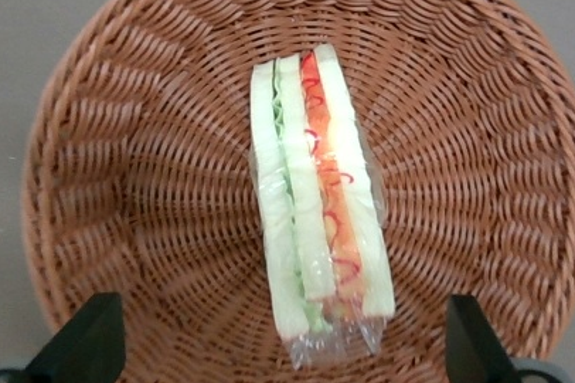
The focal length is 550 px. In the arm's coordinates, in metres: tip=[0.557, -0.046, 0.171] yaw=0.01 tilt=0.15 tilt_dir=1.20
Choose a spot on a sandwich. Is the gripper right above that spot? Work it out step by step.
Sandwich: at (319, 192)
Going straight down, the gripper lands at: (290, 254)
Gap right in the image ≈ 0.012 m
Gap up in the image ≈ 0.023 m
Image right, in the arm's axes = (cos(yaw), sin(yaw)) = (cos(0.01), sin(0.01)) = (1.000, 0.010)
Image up, in the arm's axes = (-sin(yaw), cos(yaw)) = (-0.010, 1.000)
Move = gap right × image right + gap up × image up = 0.012 × (1.000, 0.010) + 0.023 × (-0.010, 1.000) = (0.012, 0.023) m
Goal = tip + move = (0.557, -0.046) + (0.012, 0.023) = (0.569, -0.023) m
Distance to move = √(0.012² + 0.023²) = 0.026 m
Lined up (within 0.02 m)? 0.026 ≥ 0.02, so no
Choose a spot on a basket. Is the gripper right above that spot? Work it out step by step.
Basket: at (156, 64)
Going straight down, the gripper lands at: (290, 254)
Gap right in the image ≈ -0.074 m
Gap up in the image ≈ 0.086 m
Image right, in the arm's axes = (cos(yaw), sin(yaw)) = (cos(0.01), sin(0.01)) = (1.000, 0.010)
Image up, in the arm's axes = (-sin(yaw), cos(yaw)) = (-0.010, 1.000)
Move = gap right × image right + gap up × image up = -0.074 × (1.000, 0.010) + 0.086 × (-0.010, 1.000) = (-0.075, 0.085) m
Goal = tip + move = (0.557, -0.046) + (-0.075, 0.085) = (0.482, 0.039) m
Distance to move = √((-0.075)² + 0.085²) = 0.113 m
Lined up (within 0.02 m)? 0.113 ≥ 0.02, so no
